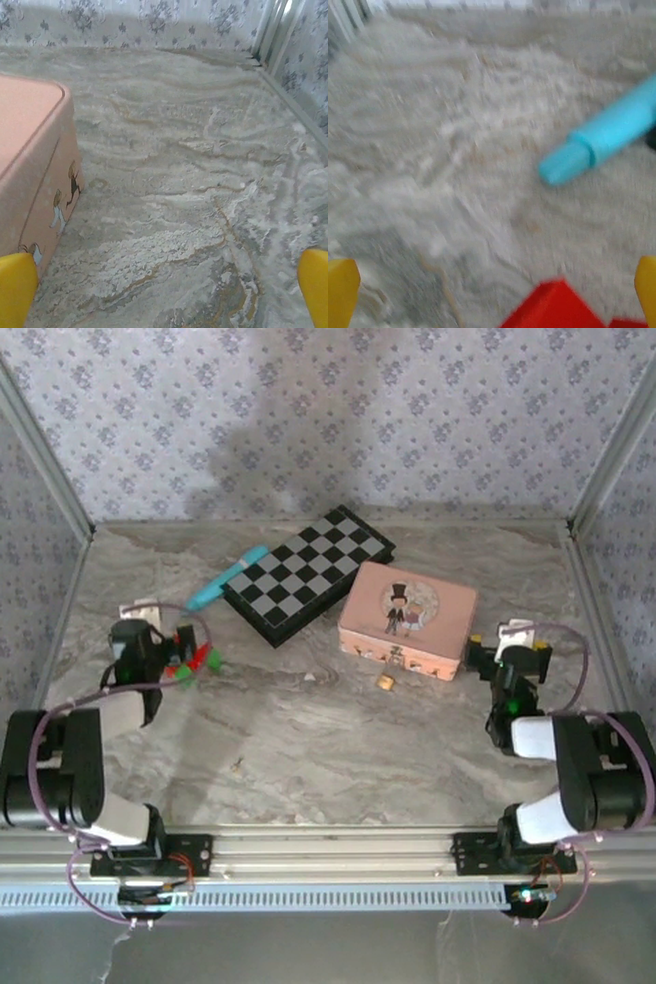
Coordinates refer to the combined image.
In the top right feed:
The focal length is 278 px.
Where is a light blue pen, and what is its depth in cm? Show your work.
Location: (629, 113)
Edges: (622, 97), (648, 131)
Span in pixels = √((648 - 622)² + (131 - 97)²) = 43 px
Actual span ≈ 3.2 cm
Distance = focal length · actual span / span in pixels = 278 · 3.2 / 43 = 20.7 cm
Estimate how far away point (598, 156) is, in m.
0.19
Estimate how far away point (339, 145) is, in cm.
24.5
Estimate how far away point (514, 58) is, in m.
0.30
